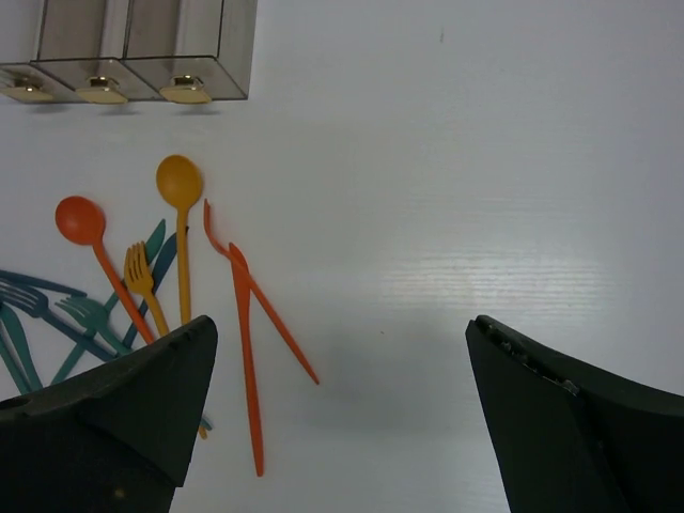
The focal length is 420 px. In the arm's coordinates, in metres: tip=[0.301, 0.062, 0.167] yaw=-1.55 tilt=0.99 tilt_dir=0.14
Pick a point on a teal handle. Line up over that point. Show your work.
Teal handle: pixel (153, 246)
Where the gripper would land: (387, 321)
Offset right in the image ≈ -0.204 m
Offset up in the image ≈ 0.066 m
Image right, in the arm's axes = (cos(yaw), sin(yaw)) = (cos(-1.55), sin(-1.55)) = (0.021, -1.000)
Image up, in the arm's axes = (-sin(yaw), cos(yaw)) = (1.000, 0.021)
Move = offset right × image right + offset up × image up = -0.204 × (0.021, -1.000) + 0.066 × (1.000, 0.021) = (0.062, 0.205) m
New position = tip + move = (0.301, 0.062) + (0.062, 0.205) = (0.363, 0.267) m
Length of the move = √(0.062² + 0.205²) = 0.214 m
Lined up to begin with (within 0.02 m)? 0.214 ≥ 0.02, so no
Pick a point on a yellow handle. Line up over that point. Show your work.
Yellow handle: pixel (184, 273)
Where the gripper would land: (387, 321)
Offset right in the image ≈ -0.171 m
Offset up in the image ≈ 0.042 m
Image right, in the arm's axes = (cos(yaw), sin(yaw)) = (cos(-1.55), sin(-1.55)) = (0.021, -1.000)
Image up, in the arm's axes = (-sin(yaw), cos(yaw)) = (1.000, 0.021)
Move = offset right × image right + offset up × image up = -0.171 × (0.021, -1.000) + 0.042 × (1.000, 0.021) = (0.038, 0.172) m
New position = tip + move = (0.301, 0.062) + (0.038, 0.172) = (0.339, 0.234) m
Length of the move = √(0.038² + 0.172²) = 0.176 m
Lined up to begin with (within 0.02 m)? 0.176 ≥ 0.02, so no
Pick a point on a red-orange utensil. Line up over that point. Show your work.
Red-orange utensil: pixel (79, 218)
Where the gripper would land: (387, 321)
Offset right in the image ≈ -0.273 m
Offset up in the image ≈ 0.093 m
Image right, in the arm's axes = (cos(yaw), sin(yaw)) = (cos(-1.55), sin(-1.55)) = (0.021, -1.000)
Image up, in the arm's axes = (-sin(yaw), cos(yaw)) = (1.000, 0.021)
Move = offset right × image right + offset up × image up = -0.273 × (0.021, -1.000) + 0.093 × (1.000, 0.021) = (0.087, 0.275) m
New position = tip + move = (0.301, 0.062) + (0.087, 0.275) = (0.388, 0.337) m
Length of the move = √(0.087² + 0.275²) = 0.288 m
Lined up to begin with (within 0.02 m)? 0.288 ≥ 0.02, so no
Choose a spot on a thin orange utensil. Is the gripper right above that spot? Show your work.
Thin orange utensil: pixel (219, 248)
Where the gripper would land: (387, 321)
Offset right in the image ≈ -0.140 m
Offset up in the image ≈ 0.062 m
Image right, in the arm's axes = (cos(yaw), sin(yaw)) = (cos(-1.55), sin(-1.55)) = (0.021, -1.000)
Image up, in the arm's axes = (-sin(yaw), cos(yaw)) = (1.000, 0.021)
Move = offset right × image right + offset up × image up = -0.140 × (0.021, -1.000) + 0.062 × (1.000, 0.021) = (0.059, 0.141) m
New position = tip + move = (0.301, 0.062) + (0.059, 0.141) = (0.360, 0.203) m
Length of the move = √(0.059² + 0.141²) = 0.153 m
Lined up (within 0.02 m)? 0.153 ≥ 0.02, so no
